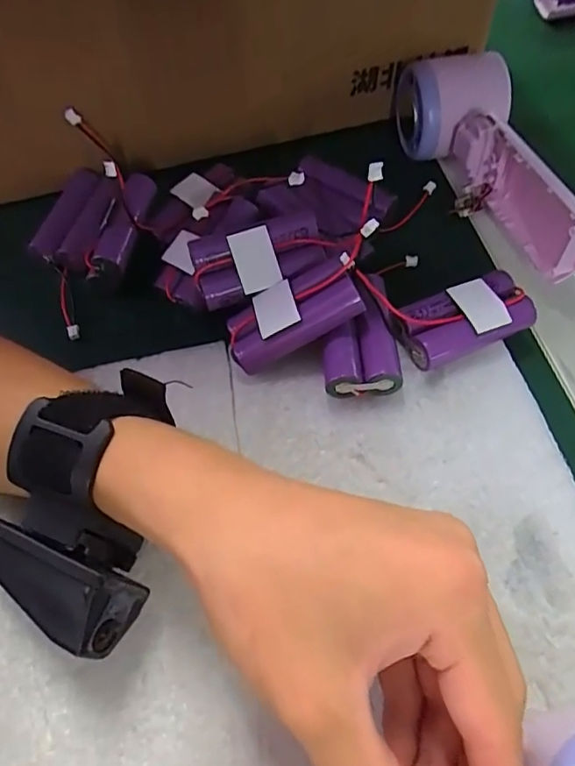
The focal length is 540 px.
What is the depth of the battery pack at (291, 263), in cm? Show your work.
Edges: (198, 284), (323, 250)
Real size ≈ 6.5 cm
Size in the image = √((323 − 198)² + (284 − 250)²) = 130 px
Depth = focal length × real size ÷ size in the image = 540 × 6.5 ÷ 130 = 27.0 cm
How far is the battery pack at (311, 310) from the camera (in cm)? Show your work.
Edges: (231, 355), (353, 283)
Real size ≈ 7.1 cm
Size in the image = √((353 − 231)² + (355 − 283)²) = 142 px
Depth = focal length × real size ÷ size in the image = 540 × 7.1 ÷ 142 = 27.0 cm
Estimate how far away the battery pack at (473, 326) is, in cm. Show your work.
Edges: (402, 345), (525, 293)
Real size ≈ 6.8 cm
Size in the image = √((525 − 402)² + (345 − 293)²) = 134 px
Depth = focal length × real size ÷ size in the image = 540 × 6.8 ÷ 134 = 27.4 cm
